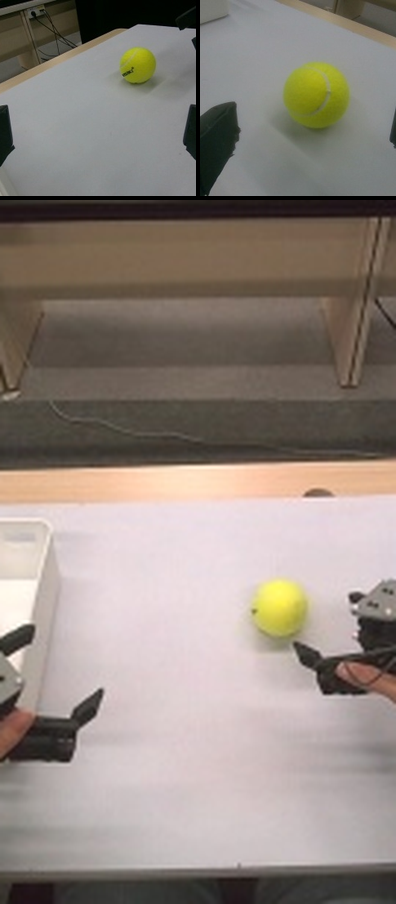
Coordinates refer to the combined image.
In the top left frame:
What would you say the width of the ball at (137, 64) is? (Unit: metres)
Roughly 0.065 m.
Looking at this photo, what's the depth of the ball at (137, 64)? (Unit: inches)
Roughly 12.6 in.
